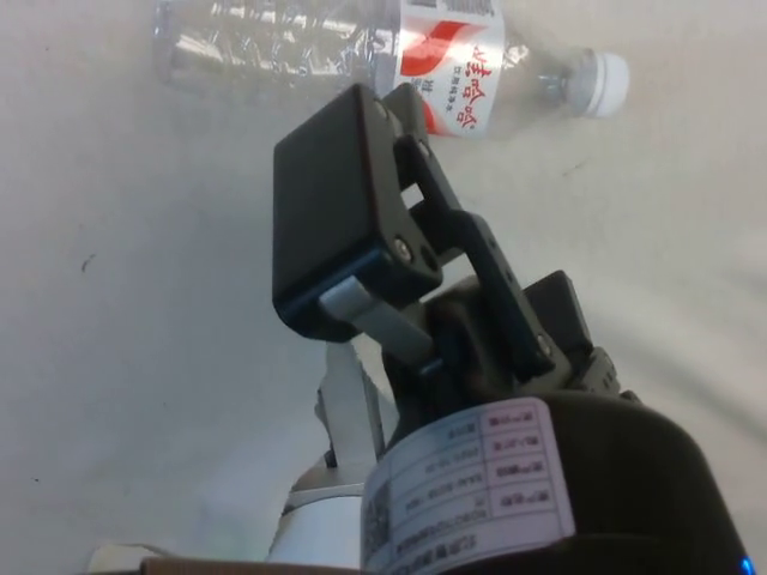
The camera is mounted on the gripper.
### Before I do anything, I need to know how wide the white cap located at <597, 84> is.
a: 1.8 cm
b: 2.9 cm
b

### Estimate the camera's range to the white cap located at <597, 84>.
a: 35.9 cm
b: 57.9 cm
a

